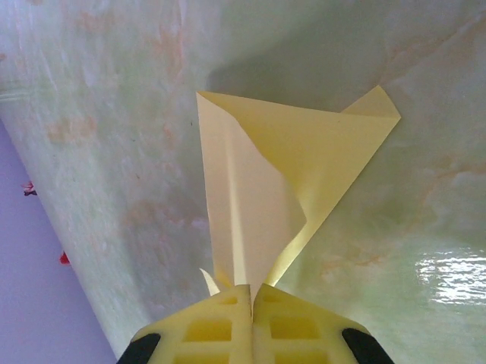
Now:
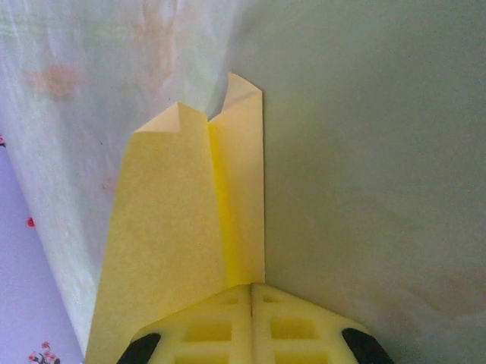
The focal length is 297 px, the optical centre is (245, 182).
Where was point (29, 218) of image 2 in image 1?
[63, 254]
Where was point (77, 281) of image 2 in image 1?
[117, 291]
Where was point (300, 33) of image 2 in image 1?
[250, 18]
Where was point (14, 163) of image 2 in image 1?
[46, 204]
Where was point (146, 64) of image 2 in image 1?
[164, 66]
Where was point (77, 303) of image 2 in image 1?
[118, 317]
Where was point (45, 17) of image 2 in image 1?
[82, 60]
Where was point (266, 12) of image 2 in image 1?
[231, 12]
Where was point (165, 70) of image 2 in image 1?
[178, 66]
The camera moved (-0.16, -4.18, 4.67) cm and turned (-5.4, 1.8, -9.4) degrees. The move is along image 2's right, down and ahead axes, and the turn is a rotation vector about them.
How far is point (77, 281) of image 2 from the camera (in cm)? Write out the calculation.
Same point in image 1: (117, 291)
Lens distortion: small
Without the rotation = (117, 291) rotated by (5.4, -1.8, 9.4) degrees = (96, 239)
Shift in y = 239 - 281 = -42 px
Pixels from centre = 239 - 182 = 57 px
Depth = (focal length × move down - pixels from centre × move ahead) / shift = (297 × (-4.18) - 57 × 4.67) / (-42) = (-1241.46 - 266.19) / (-42) = -1507.65 / (-42) = 35.9 cm
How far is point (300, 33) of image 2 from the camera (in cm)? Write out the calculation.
Same point in image 1: (250, 18)
Lens distortion: small
Without the rotation = (250, 18) rotated by (5.4, -1.8, 9.4) degrees = (271, -18)
Shift in y = -18 - 33 = -51 px
Pixels from centre = -18 - 182 = -200 px
Depth = (focal length × move down - pixels from centre × move ahead) / shift = (297 × (-4.18) - (-200) × 4.67) / (-51) = (-1241.46 - (-934)) / (-51) = -307.46 / (-51) = 6.0 cm
